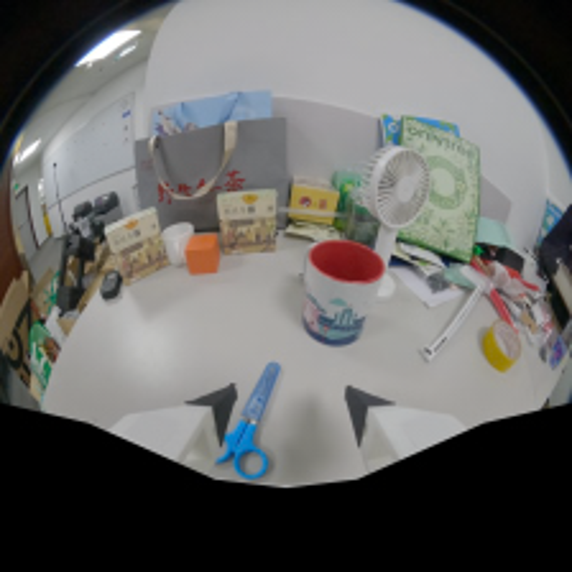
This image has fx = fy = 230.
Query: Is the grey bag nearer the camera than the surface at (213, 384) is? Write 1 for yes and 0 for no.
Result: 0
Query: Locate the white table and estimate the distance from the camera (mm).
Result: (154, 346), 240 millimeters
